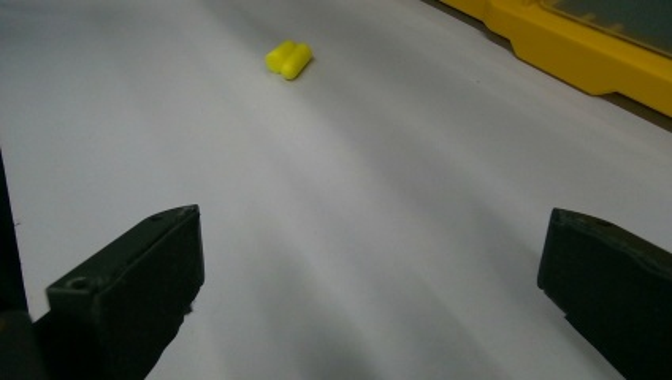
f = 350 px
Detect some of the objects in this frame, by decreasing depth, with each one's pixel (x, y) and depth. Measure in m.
- yellow foam earplug: [289, 57], 0.214 m
- yellow plastic case: [596, 62], 0.174 m

